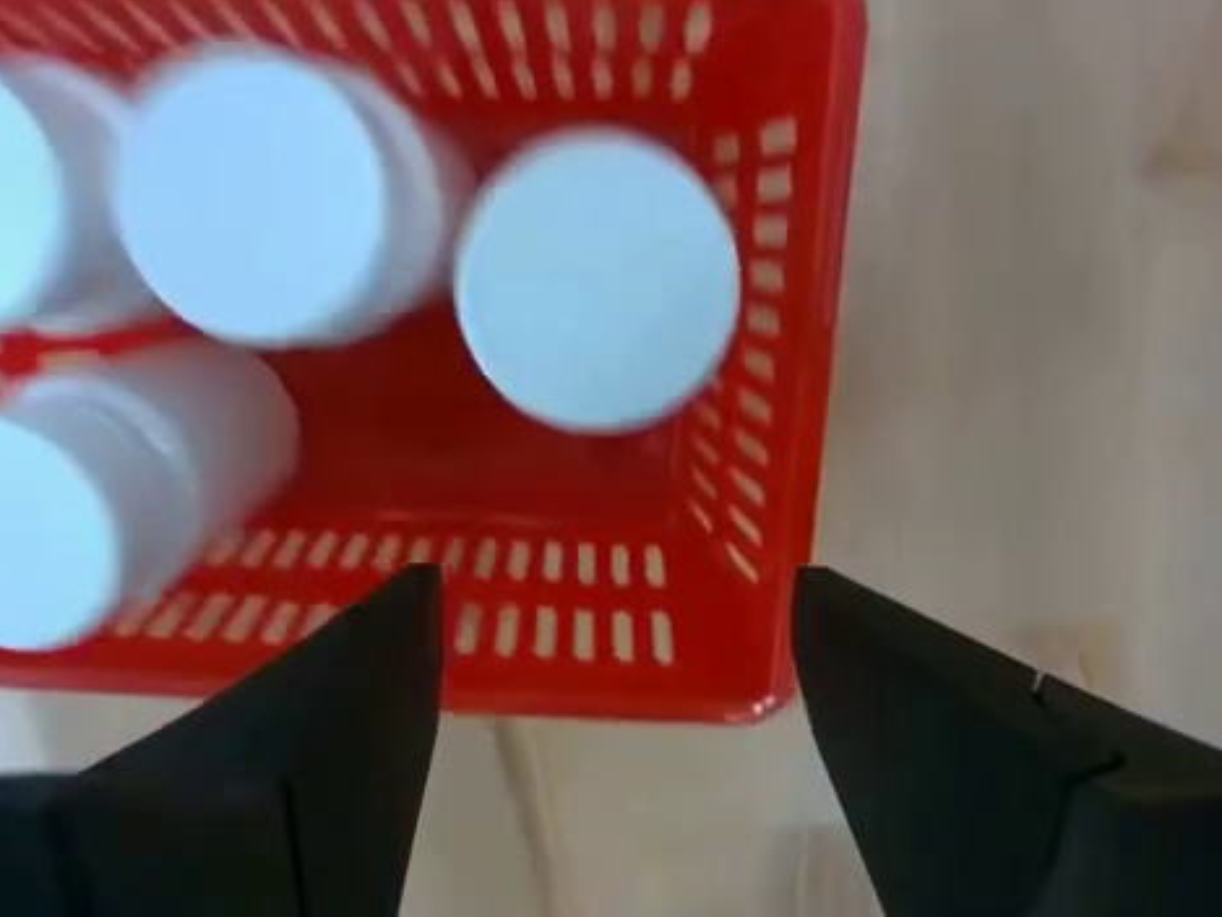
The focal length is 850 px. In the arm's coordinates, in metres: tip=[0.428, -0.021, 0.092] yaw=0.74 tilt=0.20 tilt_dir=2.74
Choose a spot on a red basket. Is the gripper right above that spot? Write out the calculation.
Red basket: at (621, 543)
Going straight down, the gripper lands at: (621, 480)
Offset right in the picture ~ 0.000 m
Offset up in the picture ~ -0.013 m
Picture right, in the arm's axes = (cos(yaw), sin(yaw)) = (cos(0.74), sin(0.74)) = (0.738, 0.674)
Picture up, in the arm's axes = (-sin(yaw), cos(yaw)) = (-0.674, 0.738)
Move = offset right * picture right + offset up * picture up = 0.000 * (0.738, 0.674) + (-0.013) * (-0.674, 0.738) = (0.009, -0.010) m
Goal = tip + move = (0.428, -0.021) + (0.009, -0.010) = (0.437, -0.031) m
Distance to move = sqrt(0.009**2 + (-0.010)**2) = 0.013 m
Lined up (within 0.02 m)? 0.013 < 0.02, so yes
